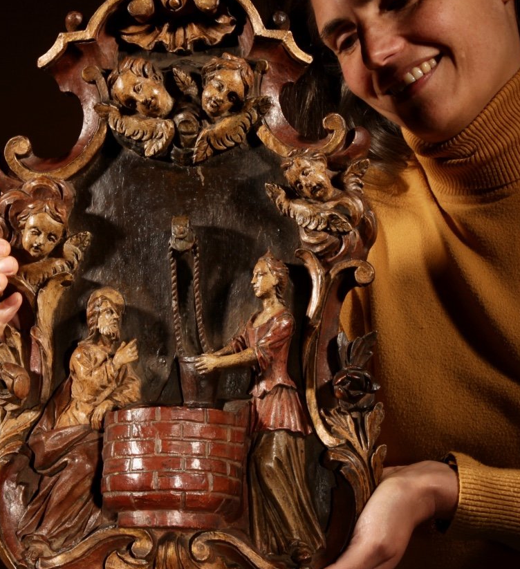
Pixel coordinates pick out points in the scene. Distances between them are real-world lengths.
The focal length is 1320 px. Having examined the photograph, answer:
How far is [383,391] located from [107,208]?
13.5 inches

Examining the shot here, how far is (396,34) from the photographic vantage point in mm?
1190

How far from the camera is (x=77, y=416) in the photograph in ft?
3.49

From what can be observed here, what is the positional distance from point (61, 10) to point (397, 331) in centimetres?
59

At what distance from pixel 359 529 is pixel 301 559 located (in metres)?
0.05

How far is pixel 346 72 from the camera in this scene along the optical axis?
4.09ft

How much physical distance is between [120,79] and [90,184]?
93 millimetres

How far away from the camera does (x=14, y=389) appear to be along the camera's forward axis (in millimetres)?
1046

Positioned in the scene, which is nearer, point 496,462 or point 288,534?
point 288,534

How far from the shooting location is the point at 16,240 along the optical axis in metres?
1.08

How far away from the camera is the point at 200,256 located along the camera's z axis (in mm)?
1120

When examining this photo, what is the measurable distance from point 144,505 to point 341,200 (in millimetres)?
288

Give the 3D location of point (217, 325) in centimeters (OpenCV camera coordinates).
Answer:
(-4, 3, 111)

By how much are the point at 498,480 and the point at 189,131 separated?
1.29ft

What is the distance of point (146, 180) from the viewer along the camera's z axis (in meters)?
1.13

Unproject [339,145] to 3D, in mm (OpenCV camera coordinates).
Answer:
(66, -115, 1084)

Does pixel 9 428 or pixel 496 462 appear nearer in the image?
pixel 9 428

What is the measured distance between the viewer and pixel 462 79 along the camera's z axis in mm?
1211

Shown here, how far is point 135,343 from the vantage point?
3.59 ft

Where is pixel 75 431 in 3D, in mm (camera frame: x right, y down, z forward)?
(-147, 117, 1058)
